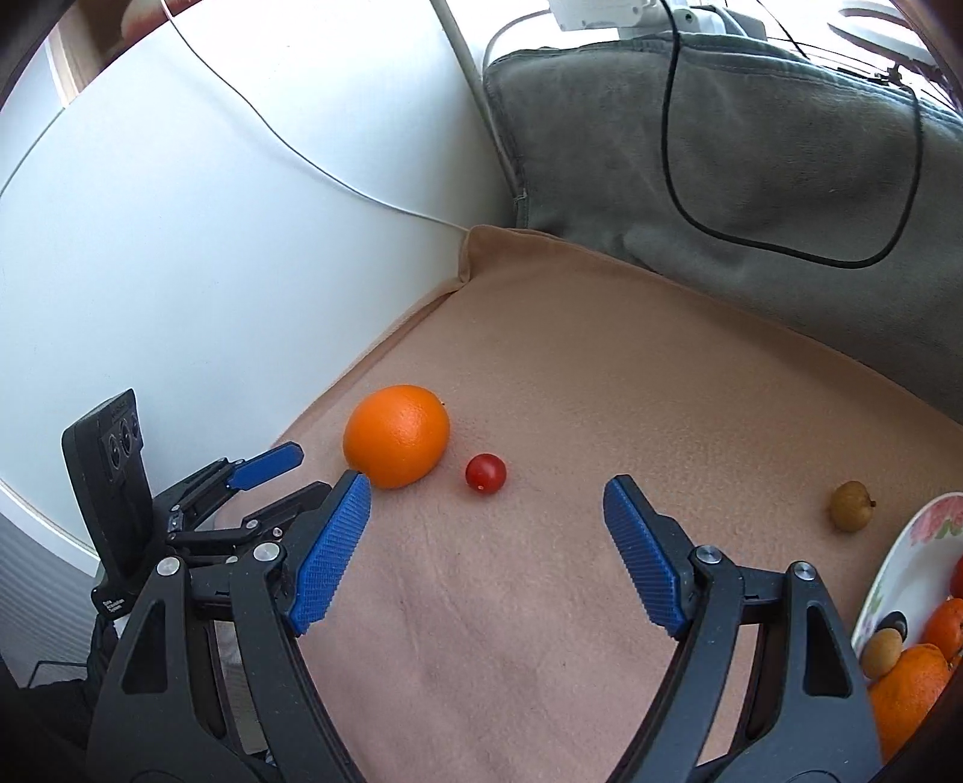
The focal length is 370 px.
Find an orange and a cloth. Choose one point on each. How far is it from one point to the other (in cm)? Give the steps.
Orange: pixel (396, 433), depth ≈ 22.1 cm
Cloth: pixel (486, 642), depth ≈ 16.3 cm
Difference across the image ≈ 12.2 cm
Depth difference = 22.1 - 16.3 = 5.8 cm
Distance = √(difference across the image² + depth difference²) = √(12.2² + 5.8²) = 13.5 cm
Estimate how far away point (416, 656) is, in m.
0.167
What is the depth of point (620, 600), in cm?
15.8
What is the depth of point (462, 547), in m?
0.206
